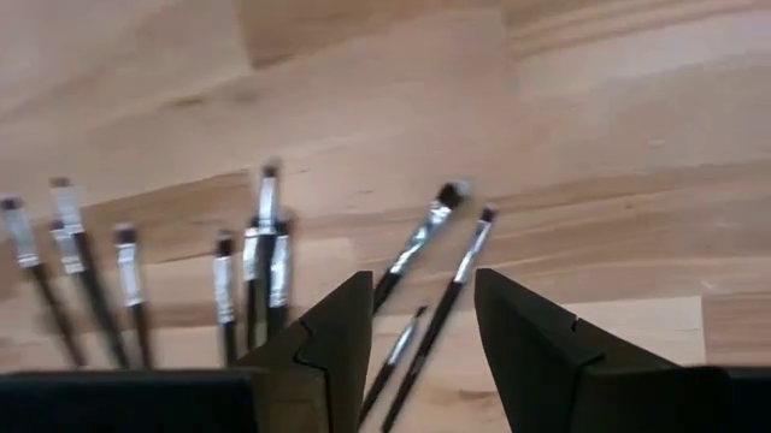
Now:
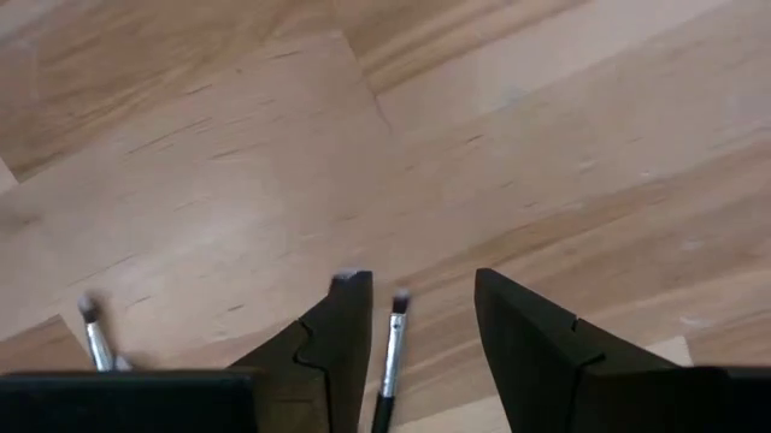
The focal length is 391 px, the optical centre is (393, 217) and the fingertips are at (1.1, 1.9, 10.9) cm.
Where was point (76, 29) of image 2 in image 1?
out of view
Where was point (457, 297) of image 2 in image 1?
[536, 222]
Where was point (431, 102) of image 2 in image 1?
[553, 73]
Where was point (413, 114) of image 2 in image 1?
[537, 79]
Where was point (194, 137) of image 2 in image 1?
[375, 64]
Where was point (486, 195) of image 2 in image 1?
[575, 148]
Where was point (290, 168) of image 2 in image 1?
[435, 99]
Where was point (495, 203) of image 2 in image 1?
[580, 156]
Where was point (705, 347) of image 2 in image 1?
[717, 309]
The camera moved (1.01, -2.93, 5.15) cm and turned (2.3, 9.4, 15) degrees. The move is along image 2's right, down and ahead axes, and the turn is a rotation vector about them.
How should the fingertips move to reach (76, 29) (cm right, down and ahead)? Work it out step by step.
Match in image 1: out of view, so can't triangulate
Depth ≈ 11.6 cm
Right of the camera ≈ -9.6 cm
Down from the camera ≈ -5.6 cm
From the fingertips = (right, down, depth) - fingertips = (-9.6, -5.6, 11.6) - (1.1, 1.9, 10.9) = (-10.7, -7.5, 0.7) cm
Would the fingertips close on that exact spot? no
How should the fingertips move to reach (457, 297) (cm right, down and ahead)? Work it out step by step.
Match in image 1: (536, 222)
Lens distortion: small
With the camera's turn undone = (536, 222) rotated by (-2.3, -9.4, -15) degrees = (466, 210)
Disparity in y = 210 - 297 = -87 px
Pixels from centre = 210 - 217 = -7 px
Depth = (focal length · move down - pixels from centre · move ahead) / disparity = (391 · (-2.93) - (-7) · 5.15) / (-87) = (-1145.63 - (-36.05)) / (-87) = -1109.58 / (-87) = 12.8 cm
Right of the camera = (x - centre x) · depth / focal length = (457 - 393) · 12.8 / 391 = 2.1 cm
Down from the camera = (y - centre y) · depth / focal length = (297 - 217) · 12.8 / 391 = 2.6 cm
From the fingertips = (right, down, depth) - fingertips = (2.1, 2.6, 12.8) - (1.1, 1.9, 10.9) = (1.0, 0.7, 1.9) cm
Would the fingertips close on that exact spot? maybe
